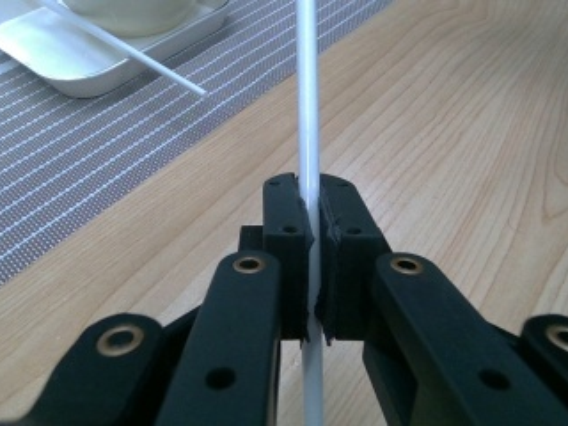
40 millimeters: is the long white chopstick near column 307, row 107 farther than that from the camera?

Yes

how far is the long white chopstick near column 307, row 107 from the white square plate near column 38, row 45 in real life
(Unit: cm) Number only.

26.2

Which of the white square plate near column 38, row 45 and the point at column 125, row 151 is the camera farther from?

white square plate near column 38, row 45

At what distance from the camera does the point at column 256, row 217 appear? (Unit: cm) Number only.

18.3

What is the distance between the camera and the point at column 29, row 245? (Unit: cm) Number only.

17.2

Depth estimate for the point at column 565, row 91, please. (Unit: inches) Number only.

9.6

